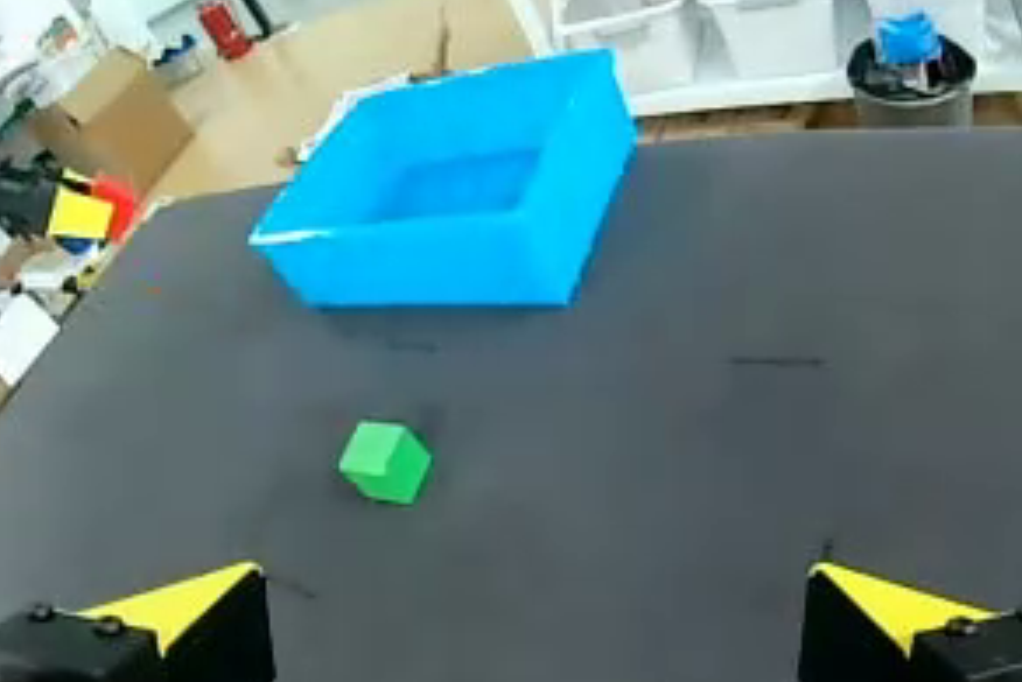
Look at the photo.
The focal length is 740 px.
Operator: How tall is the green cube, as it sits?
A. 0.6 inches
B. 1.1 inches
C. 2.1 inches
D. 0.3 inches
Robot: B
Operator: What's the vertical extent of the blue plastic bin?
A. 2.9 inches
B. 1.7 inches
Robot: A
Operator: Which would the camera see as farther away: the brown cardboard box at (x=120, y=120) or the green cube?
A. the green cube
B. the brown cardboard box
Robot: B
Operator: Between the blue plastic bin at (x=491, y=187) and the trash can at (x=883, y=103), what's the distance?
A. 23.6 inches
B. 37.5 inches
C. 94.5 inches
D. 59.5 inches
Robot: B
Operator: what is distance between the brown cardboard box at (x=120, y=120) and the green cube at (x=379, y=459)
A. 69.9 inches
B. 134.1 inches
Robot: B
